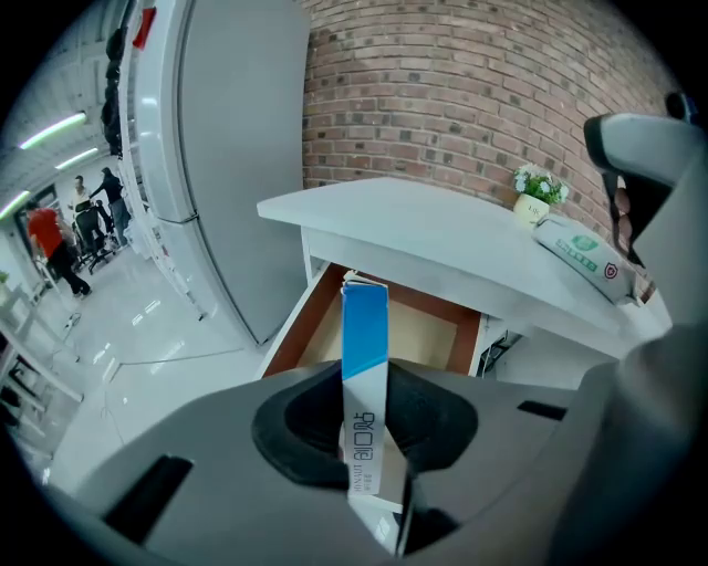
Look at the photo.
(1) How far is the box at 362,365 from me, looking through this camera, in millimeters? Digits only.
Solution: 82
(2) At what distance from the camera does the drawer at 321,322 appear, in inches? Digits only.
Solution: 14.5
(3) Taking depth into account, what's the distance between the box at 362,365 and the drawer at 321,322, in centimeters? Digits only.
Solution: 30.1
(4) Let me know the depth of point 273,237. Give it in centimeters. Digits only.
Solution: 63.8
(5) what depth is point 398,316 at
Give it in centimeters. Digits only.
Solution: 36.0
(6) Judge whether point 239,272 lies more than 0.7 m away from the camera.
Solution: No
